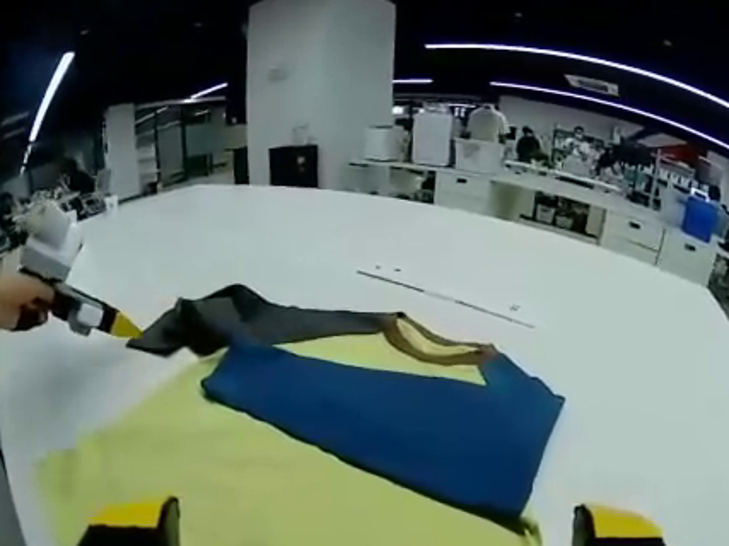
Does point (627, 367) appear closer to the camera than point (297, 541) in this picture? no
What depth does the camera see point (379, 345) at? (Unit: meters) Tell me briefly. About 0.388 m.
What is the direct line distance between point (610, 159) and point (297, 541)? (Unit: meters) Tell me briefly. Roughly 6.331 m in a straight line.
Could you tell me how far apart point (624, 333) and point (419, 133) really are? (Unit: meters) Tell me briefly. Approximately 2.296 m.
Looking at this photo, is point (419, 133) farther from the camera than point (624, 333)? yes
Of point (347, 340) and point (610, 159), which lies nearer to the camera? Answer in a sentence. Point (347, 340) is nearer.
